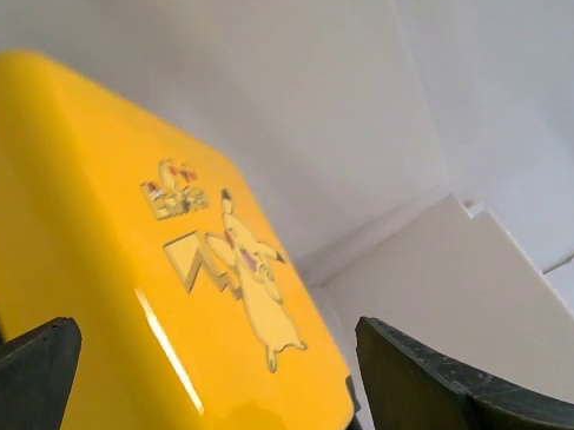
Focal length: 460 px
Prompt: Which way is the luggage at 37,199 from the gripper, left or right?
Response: Left

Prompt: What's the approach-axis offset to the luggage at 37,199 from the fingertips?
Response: Roughly 12.6 cm

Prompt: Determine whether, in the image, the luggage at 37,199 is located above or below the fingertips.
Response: Above

